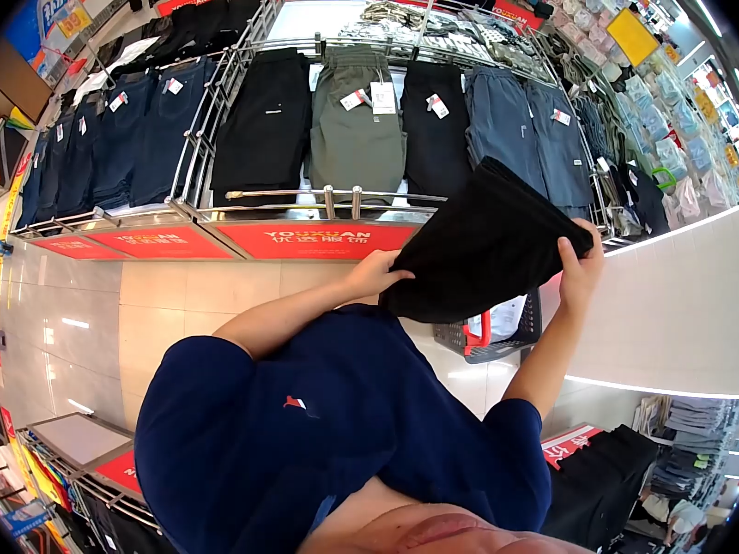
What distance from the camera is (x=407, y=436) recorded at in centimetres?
24.5

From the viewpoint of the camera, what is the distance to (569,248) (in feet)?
0.96

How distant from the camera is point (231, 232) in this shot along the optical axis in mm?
951

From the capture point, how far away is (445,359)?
160.0 cm

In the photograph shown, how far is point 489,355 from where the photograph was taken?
1013mm

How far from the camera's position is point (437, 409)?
12.71 inches

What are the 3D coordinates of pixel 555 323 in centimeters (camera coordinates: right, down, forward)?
(27.9, 6.9, 35.6)

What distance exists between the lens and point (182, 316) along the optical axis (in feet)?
4.42

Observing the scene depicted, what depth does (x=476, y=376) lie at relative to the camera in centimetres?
152.2

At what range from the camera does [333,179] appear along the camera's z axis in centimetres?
74.8

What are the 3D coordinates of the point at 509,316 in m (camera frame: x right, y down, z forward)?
(0.602, 0.171, 1.111)

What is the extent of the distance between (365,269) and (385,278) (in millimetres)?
42

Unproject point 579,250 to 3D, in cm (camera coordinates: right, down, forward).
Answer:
(26.8, -3.4, 29.0)
